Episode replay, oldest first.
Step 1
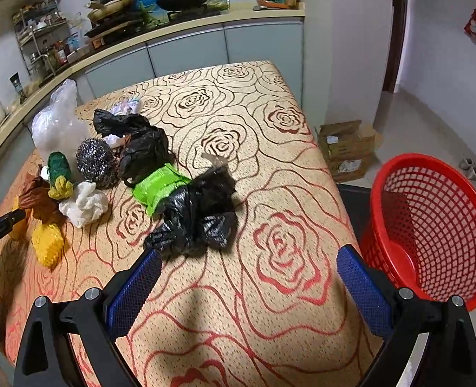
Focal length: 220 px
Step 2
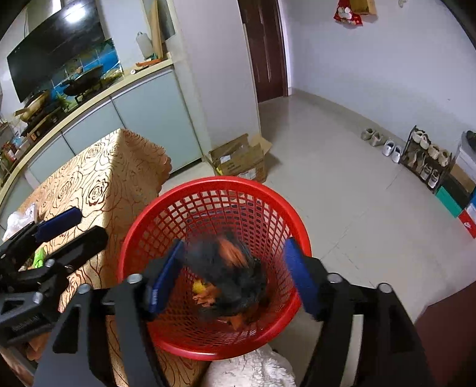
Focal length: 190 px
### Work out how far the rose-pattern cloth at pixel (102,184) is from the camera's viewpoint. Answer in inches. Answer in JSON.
{"estimate_in": 10.7}

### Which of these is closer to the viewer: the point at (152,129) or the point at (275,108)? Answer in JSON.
{"estimate": "point at (152,129)"}

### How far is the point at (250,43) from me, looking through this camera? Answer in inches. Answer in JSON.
{"estimate_in": 56.2}

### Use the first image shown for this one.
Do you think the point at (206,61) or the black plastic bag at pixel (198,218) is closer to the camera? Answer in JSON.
{"estimate": "black plastic bag at pixel (198,218)"}

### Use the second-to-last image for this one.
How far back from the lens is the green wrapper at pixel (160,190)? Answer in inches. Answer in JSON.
{"estimate_in": 7.2}

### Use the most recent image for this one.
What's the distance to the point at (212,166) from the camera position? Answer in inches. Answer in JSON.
{"estimate_in": 41.1}

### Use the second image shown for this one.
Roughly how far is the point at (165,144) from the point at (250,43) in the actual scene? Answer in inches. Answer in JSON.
{"estimate_in": 53.5}

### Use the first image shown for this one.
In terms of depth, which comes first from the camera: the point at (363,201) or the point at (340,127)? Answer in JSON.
{"estimate": "point at (363,201)"}

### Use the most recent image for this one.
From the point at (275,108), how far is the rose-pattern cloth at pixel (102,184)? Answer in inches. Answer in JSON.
{"estimate_in": 73.4}

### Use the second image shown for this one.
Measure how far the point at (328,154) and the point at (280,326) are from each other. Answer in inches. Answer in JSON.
{"estimate_in": 51.6}

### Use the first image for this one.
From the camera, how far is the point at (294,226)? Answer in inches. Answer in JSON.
{"estimate_in": 6.7}

